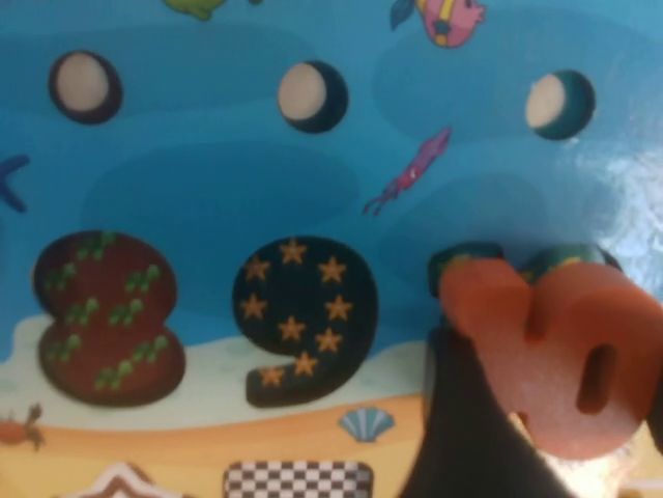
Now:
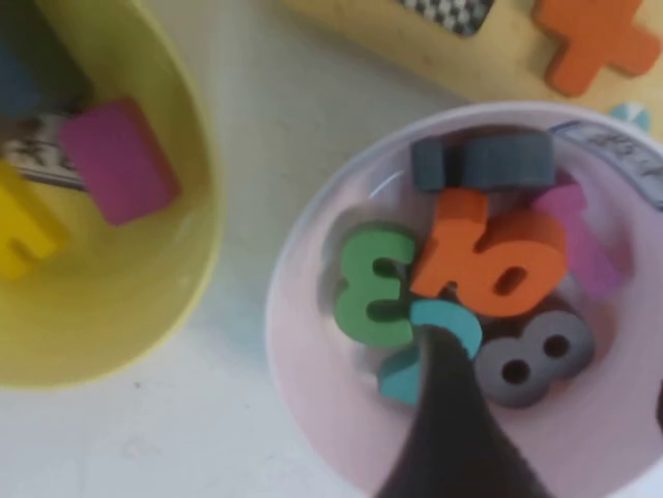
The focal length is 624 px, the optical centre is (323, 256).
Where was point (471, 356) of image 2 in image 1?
on the gripper
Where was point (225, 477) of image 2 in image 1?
out of view
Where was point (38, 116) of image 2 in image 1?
out of view
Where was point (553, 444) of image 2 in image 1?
out of view
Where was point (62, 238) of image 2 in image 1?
out of view
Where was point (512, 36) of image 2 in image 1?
out of view
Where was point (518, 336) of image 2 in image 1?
out of view
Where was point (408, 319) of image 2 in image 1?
out of view
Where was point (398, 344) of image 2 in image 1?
out of view
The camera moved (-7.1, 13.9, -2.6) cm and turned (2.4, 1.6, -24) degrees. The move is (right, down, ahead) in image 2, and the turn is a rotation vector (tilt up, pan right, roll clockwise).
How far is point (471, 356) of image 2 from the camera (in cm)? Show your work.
Same point in image 1: it moves with the camera, so can't triangulate
Estimated depth ≈ 10.2 cm
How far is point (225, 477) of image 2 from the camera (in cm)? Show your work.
Same point in image 1: out of view, so can't triangulate
Estimated depth ≈ 23.8 cm
